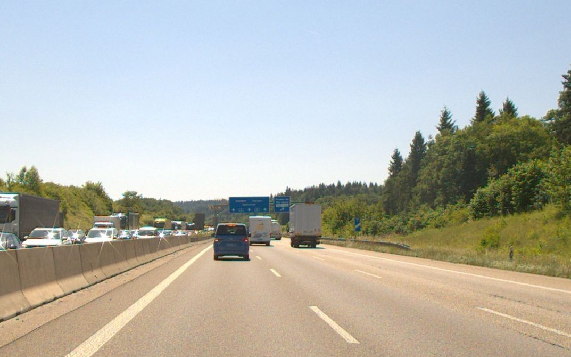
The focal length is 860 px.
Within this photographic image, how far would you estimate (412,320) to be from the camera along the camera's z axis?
15.0m

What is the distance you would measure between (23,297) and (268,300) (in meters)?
5.40

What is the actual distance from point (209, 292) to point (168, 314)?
561 cm

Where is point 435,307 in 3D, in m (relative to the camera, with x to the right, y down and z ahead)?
(3.06, 2.52, 17.61)

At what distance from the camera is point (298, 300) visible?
62.5 ft

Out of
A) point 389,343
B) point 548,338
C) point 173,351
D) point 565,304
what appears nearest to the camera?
point 173,351

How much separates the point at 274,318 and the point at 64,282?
7.38 m

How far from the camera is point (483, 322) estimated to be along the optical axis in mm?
14838

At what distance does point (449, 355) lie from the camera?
10.7m

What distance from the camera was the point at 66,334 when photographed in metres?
12.3

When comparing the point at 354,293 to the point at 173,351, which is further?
the point at 354,293

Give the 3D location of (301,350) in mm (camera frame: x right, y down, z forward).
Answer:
(214, 2108, 10982)

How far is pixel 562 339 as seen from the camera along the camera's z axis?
12626mm

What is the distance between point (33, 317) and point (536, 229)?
39.4 m

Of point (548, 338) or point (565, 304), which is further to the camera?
point (565, 304)

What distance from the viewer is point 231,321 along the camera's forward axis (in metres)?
14.6

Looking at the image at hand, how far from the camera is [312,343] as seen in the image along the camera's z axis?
38.3 ft

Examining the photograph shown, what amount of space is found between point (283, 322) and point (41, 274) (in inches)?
260

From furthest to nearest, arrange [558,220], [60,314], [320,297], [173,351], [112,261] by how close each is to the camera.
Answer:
[558,220], [112,261], [320,297], [60,314], [173,351]

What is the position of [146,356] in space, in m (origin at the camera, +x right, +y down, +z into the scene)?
(-1.71, 2.07, 10.39)

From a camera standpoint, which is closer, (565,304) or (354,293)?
(565,304)

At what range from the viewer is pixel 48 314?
50.9 feet

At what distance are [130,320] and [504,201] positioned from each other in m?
64.6
